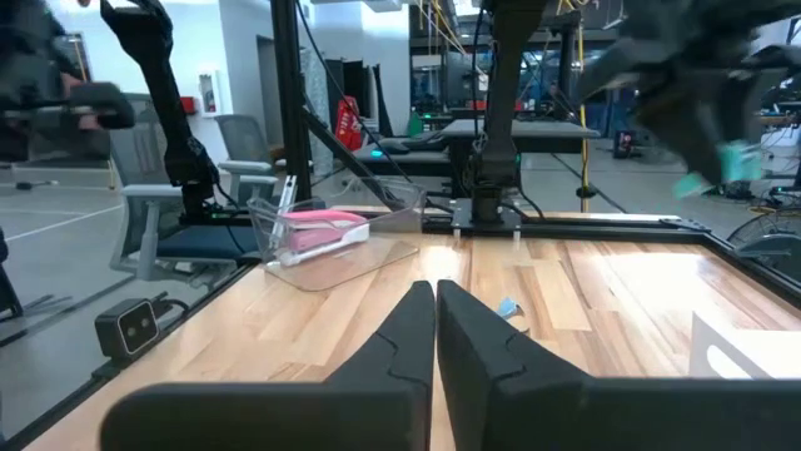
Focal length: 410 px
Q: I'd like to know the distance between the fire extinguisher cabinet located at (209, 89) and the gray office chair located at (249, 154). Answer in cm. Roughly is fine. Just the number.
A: 329
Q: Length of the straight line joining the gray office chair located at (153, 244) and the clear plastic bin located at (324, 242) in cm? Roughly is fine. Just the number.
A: 114
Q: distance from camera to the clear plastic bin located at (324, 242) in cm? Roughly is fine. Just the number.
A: 67
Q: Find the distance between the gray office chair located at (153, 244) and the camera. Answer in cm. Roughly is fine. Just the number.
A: 150
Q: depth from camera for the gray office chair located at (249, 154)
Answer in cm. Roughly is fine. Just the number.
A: 229
